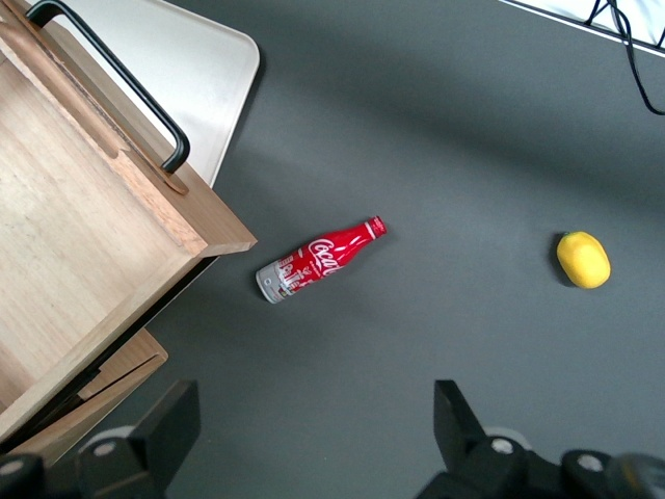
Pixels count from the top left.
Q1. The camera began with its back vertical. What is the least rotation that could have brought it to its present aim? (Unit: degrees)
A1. 84

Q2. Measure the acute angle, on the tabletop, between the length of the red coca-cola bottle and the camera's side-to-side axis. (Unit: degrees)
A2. 29

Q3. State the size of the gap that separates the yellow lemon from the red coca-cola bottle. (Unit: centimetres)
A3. 23.8

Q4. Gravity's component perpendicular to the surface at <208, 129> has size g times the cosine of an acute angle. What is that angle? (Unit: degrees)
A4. 1

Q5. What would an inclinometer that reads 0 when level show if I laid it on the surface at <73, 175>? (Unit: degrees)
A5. 6

